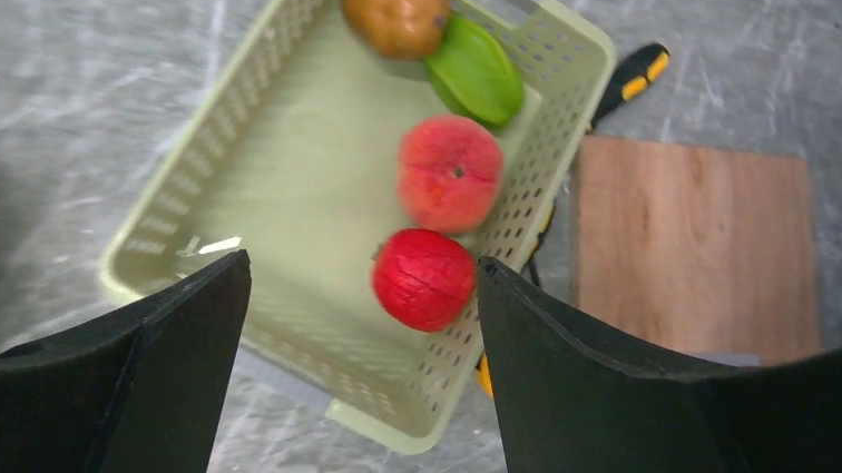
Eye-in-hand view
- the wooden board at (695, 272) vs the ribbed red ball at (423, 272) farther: the wooden board
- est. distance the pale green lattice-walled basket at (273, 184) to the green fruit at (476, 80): 16.3 centimeters
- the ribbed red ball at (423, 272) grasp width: 6.3 centimeters
